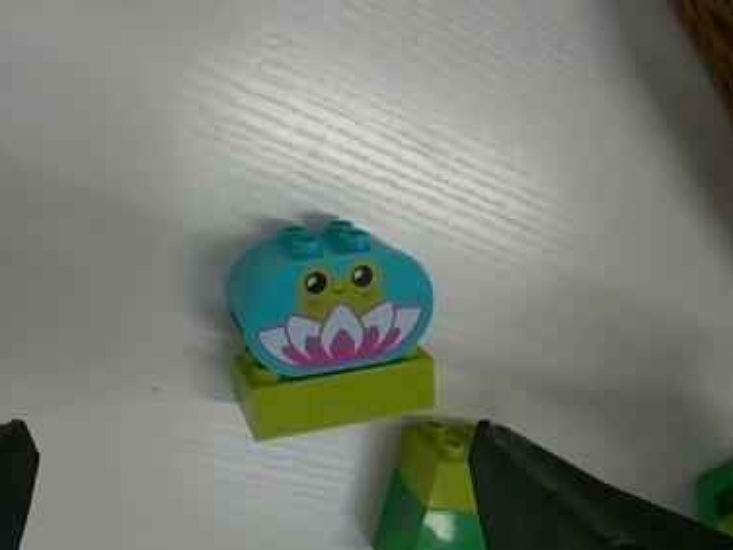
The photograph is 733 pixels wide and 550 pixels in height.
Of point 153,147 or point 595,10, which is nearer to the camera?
point 153,147

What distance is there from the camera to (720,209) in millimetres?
320

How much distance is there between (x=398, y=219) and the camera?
27.4cm

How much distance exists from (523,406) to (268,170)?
0.144 metres

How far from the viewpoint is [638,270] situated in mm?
315

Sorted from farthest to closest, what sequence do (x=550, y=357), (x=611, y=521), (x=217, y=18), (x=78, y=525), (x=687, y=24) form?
(x=550, y=357)
(x=687, y=24)
(x=78, y=525)
(x=217, y=18)
(x=611, y=521)

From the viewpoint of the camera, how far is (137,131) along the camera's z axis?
9.26 inches

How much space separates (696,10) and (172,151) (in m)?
0.182

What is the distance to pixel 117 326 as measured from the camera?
0.816ft

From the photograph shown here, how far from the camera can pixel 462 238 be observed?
0.284m

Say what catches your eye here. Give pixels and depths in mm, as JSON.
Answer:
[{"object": "light blue frog lego", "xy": [330, 289], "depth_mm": 239}]

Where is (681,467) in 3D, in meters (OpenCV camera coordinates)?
(0.141, 0.087, 0.354)

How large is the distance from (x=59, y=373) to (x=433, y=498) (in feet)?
0.456

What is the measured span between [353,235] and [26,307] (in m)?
0.108

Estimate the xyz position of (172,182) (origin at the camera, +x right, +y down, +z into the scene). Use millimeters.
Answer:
(-62, -30, 243)

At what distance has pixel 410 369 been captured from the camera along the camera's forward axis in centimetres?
25.7

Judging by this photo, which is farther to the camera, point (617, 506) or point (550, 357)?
point (550, 357)

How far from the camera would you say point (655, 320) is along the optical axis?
32.5cm
